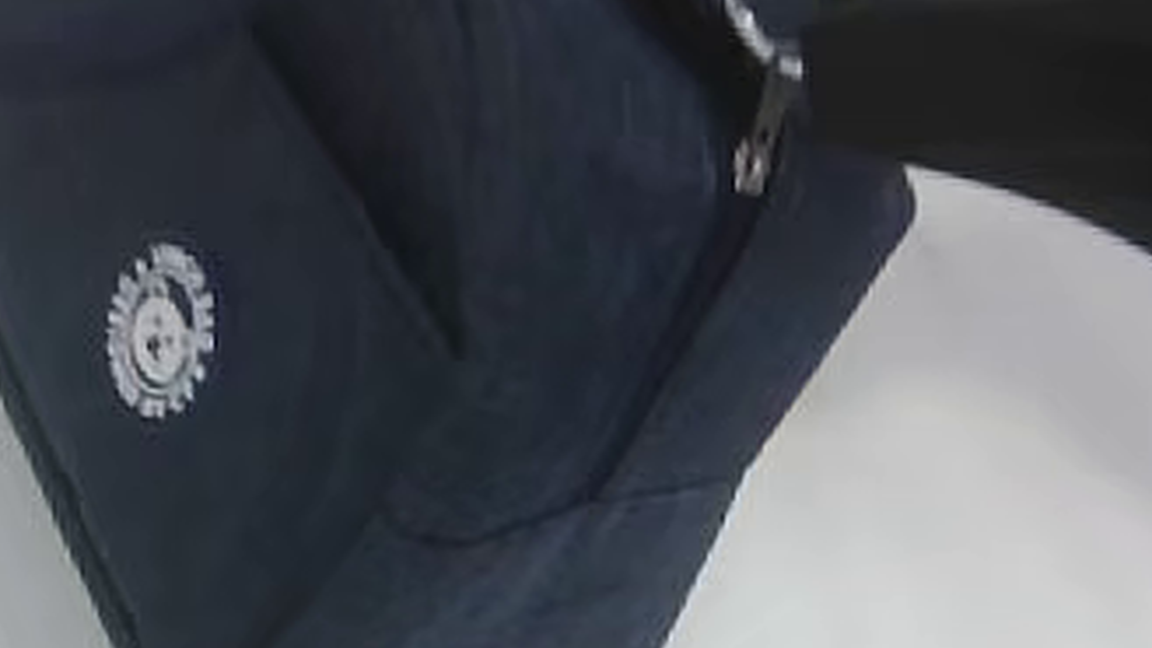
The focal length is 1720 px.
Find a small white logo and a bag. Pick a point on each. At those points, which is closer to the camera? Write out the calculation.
Small white logo: pixel (162, 306), depth ≈ 32.3 cm
Bag: pixel (309, 124), depth ≈ 28.4 cm
Compare the depths: 28.4 < 32.3
Closer: bag
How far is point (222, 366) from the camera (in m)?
0.32
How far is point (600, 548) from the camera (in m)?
0.34
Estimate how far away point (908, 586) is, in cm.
49.9
